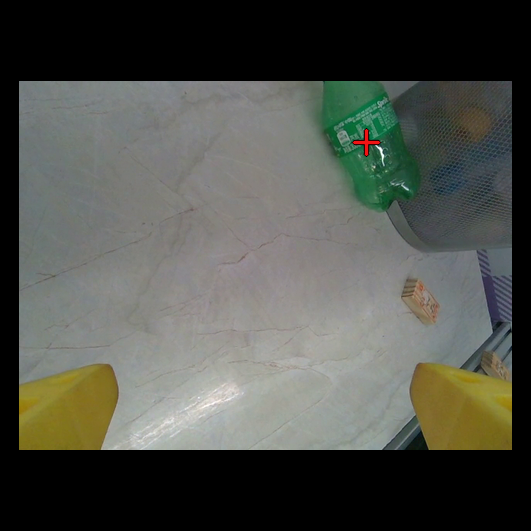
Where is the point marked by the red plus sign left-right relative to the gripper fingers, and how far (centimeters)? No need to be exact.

right: 9 cm

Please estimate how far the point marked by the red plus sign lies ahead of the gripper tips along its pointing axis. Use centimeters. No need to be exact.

23 cm

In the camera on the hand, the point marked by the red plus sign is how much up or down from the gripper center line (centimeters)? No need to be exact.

up: 5 cm

